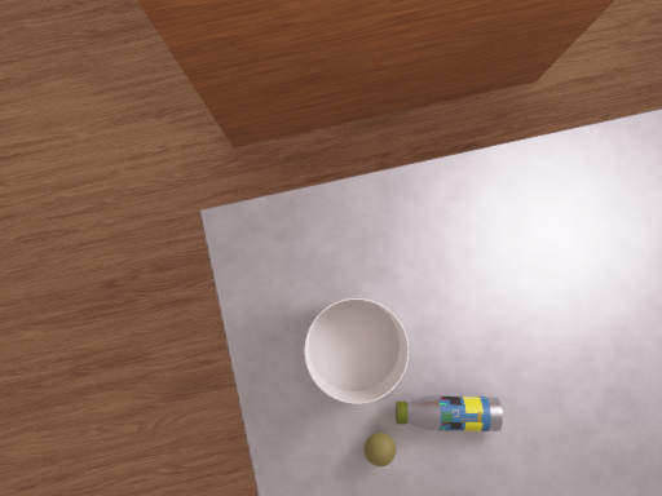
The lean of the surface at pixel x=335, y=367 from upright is 90°.
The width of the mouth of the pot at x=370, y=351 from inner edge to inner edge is 13 cm.
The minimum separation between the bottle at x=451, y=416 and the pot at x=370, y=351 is 3 cm.
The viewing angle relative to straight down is 5°.
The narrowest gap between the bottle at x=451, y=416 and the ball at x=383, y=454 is 2 cm.
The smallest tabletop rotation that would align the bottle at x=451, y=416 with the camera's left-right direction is 1°.
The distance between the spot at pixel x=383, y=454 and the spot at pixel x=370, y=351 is 13 cm.
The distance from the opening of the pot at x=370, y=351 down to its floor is 8 cm.
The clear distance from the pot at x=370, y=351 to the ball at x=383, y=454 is 5 cm.
